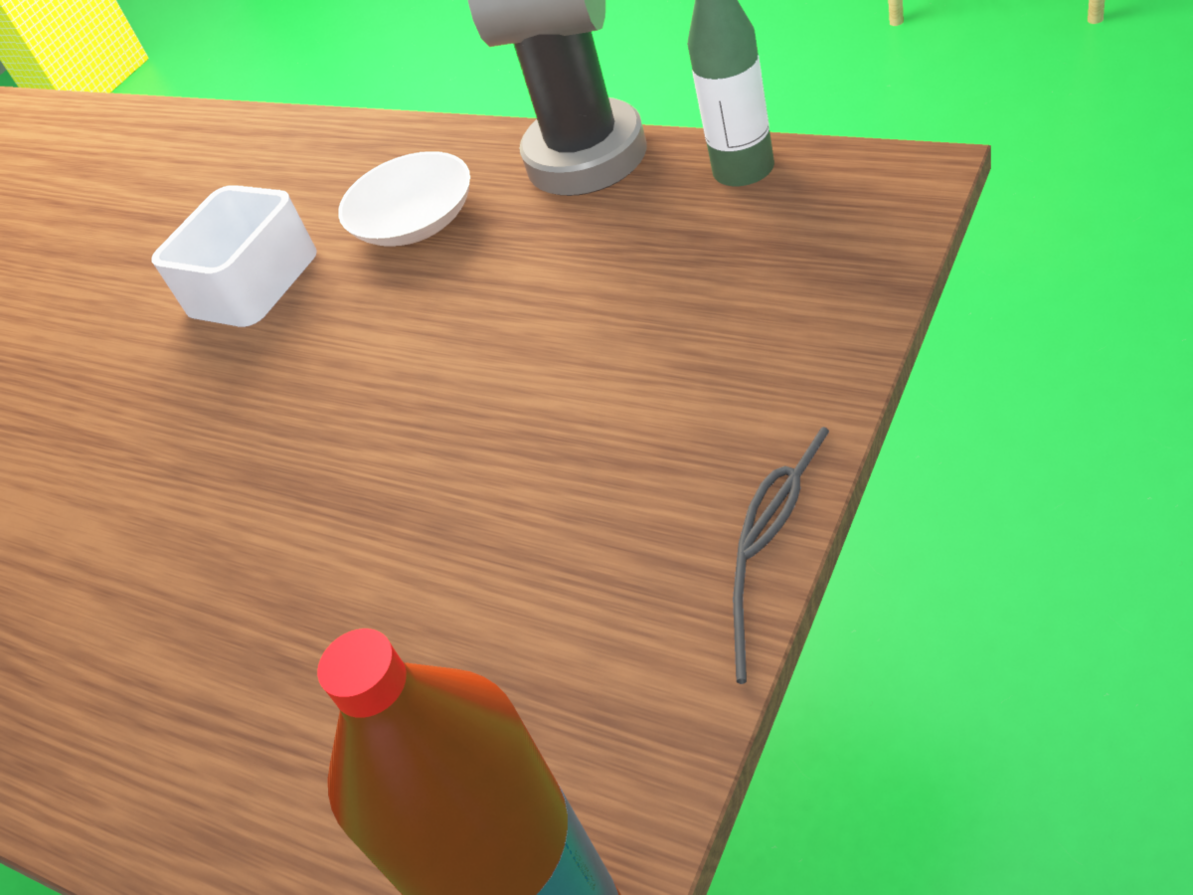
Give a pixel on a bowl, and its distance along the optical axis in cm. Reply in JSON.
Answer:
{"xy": [406, 199], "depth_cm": 122.1}

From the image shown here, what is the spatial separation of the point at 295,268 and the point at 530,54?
31.8 centimetres

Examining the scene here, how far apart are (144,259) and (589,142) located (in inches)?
20.07

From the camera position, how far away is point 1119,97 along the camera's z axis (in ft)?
6.80

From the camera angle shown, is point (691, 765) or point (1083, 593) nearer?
point (691, 765)

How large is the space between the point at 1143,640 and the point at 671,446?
0.80m

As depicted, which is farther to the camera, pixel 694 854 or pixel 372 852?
pixel 694 854

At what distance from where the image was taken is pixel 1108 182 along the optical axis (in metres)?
1.93

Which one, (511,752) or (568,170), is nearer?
(511,752)

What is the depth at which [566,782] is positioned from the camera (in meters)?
0.74

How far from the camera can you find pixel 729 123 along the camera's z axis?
105.8 centimetres

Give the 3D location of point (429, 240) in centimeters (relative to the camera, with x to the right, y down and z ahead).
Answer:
(-16.6, -20.7, 116.9)

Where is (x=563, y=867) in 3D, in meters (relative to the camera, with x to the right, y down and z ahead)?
(-0.016, 0.196, 0.546)

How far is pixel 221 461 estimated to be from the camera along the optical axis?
3.349ft

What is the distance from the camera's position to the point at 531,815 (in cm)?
50.7

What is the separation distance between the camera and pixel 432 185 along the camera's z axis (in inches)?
47.92

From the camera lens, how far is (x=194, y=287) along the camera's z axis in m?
1.13

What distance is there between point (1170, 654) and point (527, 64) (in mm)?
989
